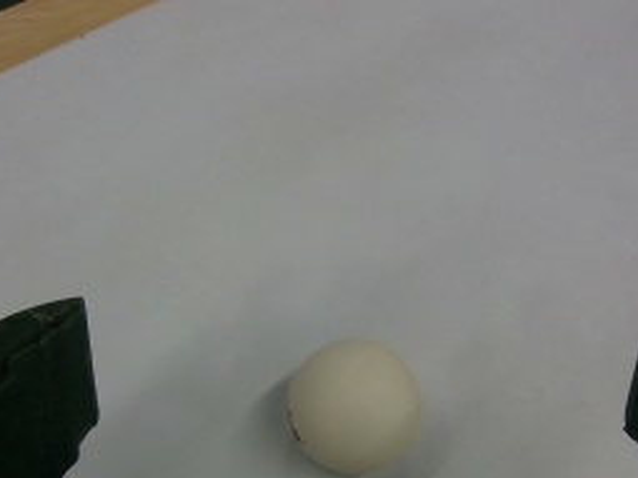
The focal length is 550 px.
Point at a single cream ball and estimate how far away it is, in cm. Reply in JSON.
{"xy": [354, 406], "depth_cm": 15.0}
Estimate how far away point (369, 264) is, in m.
0.22
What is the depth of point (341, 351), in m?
0.16
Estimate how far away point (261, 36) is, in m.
0.30
